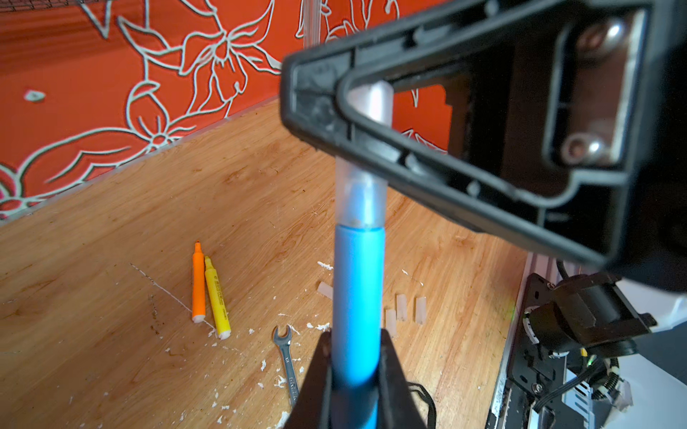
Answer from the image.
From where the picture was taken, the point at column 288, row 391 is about 12 inches away.
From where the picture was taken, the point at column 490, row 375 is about 14 inches away.
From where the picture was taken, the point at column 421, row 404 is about 12 inches away.
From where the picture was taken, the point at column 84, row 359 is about 11 inches away.
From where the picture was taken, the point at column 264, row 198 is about 19 inches away.
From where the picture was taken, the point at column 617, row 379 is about 14 inches away.
